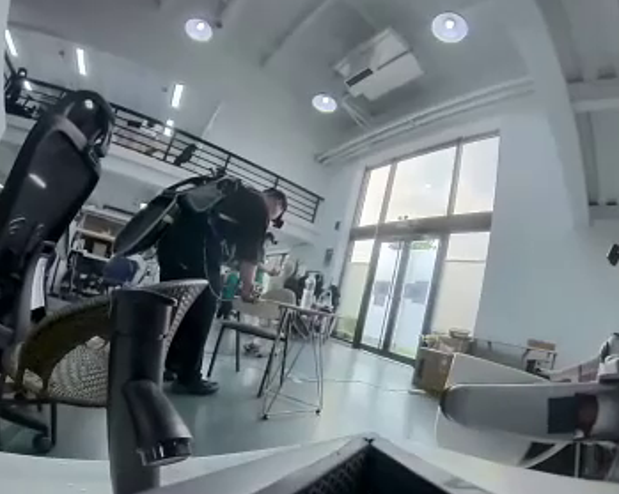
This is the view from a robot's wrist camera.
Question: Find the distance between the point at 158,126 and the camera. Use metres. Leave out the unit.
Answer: 5.40

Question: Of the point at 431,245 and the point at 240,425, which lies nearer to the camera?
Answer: point at 240,425

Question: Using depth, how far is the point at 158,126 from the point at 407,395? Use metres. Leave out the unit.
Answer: 6.53

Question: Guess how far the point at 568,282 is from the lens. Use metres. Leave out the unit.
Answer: 2.17

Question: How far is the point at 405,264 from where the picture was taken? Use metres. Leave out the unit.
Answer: 4.85

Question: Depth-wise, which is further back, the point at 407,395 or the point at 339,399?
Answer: point at 407,395

